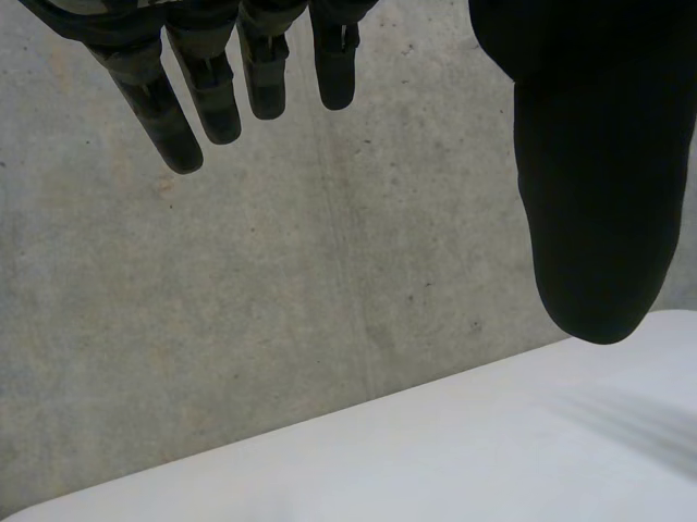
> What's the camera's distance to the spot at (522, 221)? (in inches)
31.0 inches.
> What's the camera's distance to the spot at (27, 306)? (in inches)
23.0 inches.
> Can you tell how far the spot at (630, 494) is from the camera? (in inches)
15.1 inches.
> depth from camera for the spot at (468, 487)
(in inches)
17.1 inches.
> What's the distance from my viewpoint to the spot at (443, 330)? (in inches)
29.5 inches.
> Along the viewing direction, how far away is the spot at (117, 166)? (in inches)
24.0 inches.
